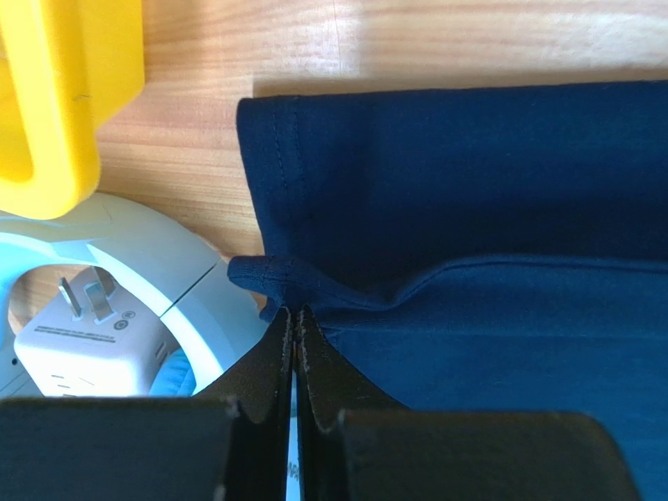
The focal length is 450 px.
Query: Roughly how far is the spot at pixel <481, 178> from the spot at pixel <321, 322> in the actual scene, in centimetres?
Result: 7.1 centimetres.
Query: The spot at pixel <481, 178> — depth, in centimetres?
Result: 14.7 centimetres.
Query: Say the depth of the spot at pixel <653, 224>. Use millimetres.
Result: 144 millimetres.
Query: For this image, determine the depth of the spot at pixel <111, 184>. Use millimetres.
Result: 184 millimetres.
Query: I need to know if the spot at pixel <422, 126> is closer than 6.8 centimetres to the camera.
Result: No.
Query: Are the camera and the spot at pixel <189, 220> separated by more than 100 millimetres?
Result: Yes.
